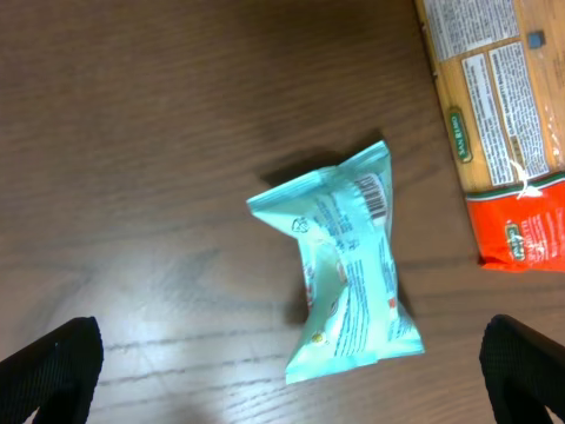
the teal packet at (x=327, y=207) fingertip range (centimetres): 11.1
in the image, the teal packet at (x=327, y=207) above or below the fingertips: above
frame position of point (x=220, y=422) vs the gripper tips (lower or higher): lower
